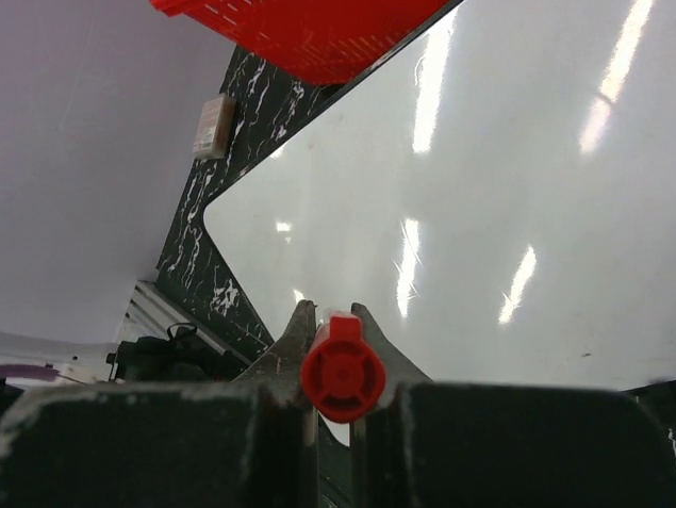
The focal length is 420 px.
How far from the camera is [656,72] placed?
0.226 m

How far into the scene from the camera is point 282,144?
1.143 feet

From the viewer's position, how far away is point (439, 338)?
35.1 cm

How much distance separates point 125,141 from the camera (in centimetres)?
74.2

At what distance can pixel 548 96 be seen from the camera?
25.2 cm

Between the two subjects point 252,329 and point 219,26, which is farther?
point 252,329

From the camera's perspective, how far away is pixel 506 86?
0.857 feet

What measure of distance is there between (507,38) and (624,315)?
7.74 inches

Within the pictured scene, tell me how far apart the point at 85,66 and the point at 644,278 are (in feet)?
2.605

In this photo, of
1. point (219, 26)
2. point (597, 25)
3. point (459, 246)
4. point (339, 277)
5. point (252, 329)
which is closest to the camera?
point (597, 25)

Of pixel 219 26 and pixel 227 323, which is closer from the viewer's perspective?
pixel 219 26

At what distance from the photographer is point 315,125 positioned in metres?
0.329

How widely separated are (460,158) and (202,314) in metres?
0.532

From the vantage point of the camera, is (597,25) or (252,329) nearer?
(597,25)

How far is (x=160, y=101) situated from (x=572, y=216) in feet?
2.405

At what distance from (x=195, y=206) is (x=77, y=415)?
0.779 meters

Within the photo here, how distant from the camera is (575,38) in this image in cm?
23.8

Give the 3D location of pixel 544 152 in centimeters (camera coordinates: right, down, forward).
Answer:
(13.1, -6.4, 26.3)

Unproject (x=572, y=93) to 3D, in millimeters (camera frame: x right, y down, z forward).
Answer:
(140, -96, 247)

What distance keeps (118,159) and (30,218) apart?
6.71 inches

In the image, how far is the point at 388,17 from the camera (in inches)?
14.81

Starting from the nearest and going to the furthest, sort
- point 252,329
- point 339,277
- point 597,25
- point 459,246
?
point 597,25, point 459,246, point 339,277, point 252,329

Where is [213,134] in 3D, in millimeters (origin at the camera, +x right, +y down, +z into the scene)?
(-217, -208, 729)
